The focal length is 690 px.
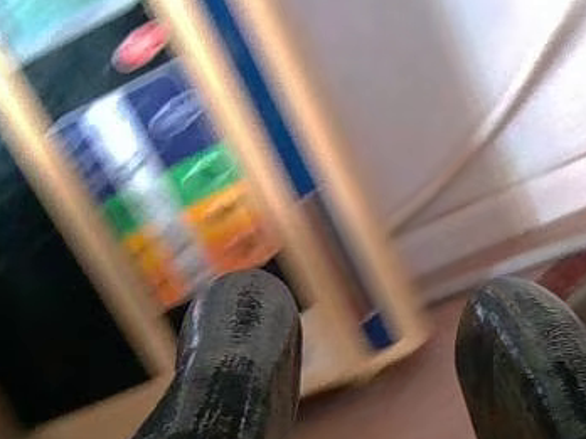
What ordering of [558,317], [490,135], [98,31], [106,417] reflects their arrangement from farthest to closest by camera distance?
[490,135] > [106,417] > [98,31] > [558,317]

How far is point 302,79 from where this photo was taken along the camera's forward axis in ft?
1.051

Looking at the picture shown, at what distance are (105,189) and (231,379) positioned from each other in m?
0.273

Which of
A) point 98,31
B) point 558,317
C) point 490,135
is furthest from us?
point 490,135

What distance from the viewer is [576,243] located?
42.0 cm

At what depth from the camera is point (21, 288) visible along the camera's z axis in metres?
0.344

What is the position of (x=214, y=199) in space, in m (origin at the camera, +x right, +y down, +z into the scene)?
(-0.037, -0.009, 0.327)

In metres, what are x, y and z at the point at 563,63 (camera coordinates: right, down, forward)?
(0.184, -0.106, 0.462)

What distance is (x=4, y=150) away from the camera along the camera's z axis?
0.328 m

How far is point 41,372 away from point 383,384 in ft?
0.597

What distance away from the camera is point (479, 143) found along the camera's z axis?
1.563 feet

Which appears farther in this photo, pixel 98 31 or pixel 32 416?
pixel 32 416

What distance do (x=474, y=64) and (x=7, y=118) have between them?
0.297 meters

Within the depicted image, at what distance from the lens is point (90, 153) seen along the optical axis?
32.5cm

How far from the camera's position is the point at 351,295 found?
33.7 centimetres

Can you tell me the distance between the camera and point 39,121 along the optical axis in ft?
1.061

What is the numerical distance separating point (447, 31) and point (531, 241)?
15.6cm

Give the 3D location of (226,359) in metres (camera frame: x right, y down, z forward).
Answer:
(-0.007, 0.015, 0.073)

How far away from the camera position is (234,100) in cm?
31.8

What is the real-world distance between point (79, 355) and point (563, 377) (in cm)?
31.6

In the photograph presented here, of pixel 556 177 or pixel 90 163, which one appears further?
pixel 556 177

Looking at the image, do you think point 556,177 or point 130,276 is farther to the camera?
point 556,177

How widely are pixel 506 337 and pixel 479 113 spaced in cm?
41.5
